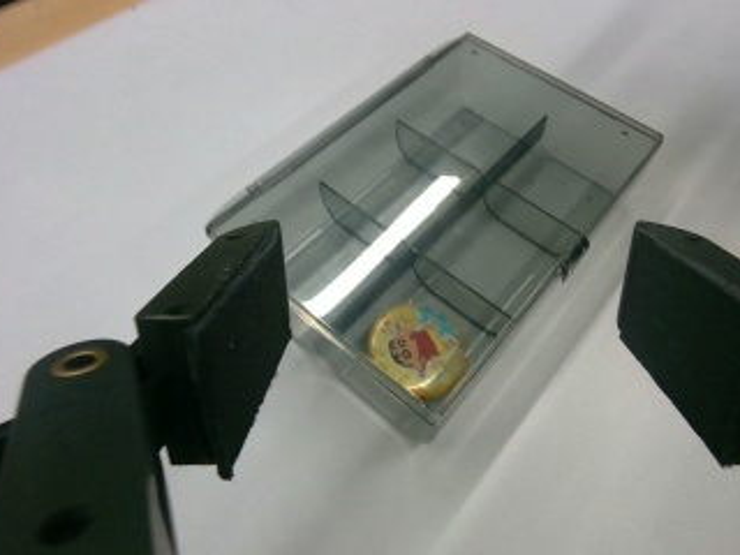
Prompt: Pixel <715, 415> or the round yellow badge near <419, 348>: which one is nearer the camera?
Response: pixel <715, 415>

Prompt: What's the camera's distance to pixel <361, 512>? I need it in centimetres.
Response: 19.9 centimetres

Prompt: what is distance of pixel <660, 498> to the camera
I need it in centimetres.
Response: 19.4 centimetres

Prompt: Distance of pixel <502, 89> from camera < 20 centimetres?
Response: no

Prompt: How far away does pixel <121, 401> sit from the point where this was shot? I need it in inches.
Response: 2.6 inches

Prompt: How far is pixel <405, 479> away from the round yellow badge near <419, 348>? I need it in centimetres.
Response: 5.5 centimetres

